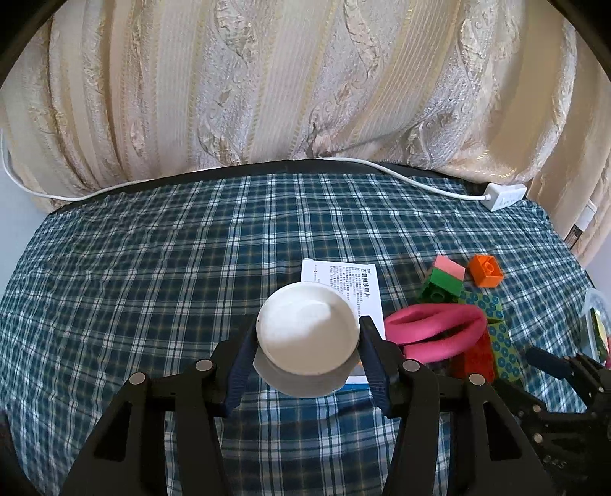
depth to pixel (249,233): 9.7 inches
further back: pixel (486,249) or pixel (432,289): Pixel (486,249)
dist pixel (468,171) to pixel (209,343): 18.0 inches
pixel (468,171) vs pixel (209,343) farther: Pixel (468,171)
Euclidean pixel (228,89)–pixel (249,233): 8.4 inches
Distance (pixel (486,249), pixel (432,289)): 6.2 inches
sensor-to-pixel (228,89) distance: 9.9 inches
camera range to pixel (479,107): 9.3 inches
